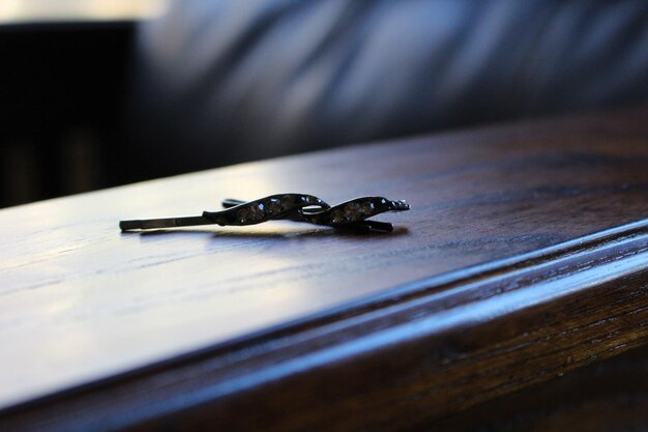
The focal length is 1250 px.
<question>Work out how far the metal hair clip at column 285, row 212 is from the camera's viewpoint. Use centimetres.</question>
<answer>24.2 cm</answer>
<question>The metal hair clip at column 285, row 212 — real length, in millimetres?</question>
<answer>56 mm</answer>
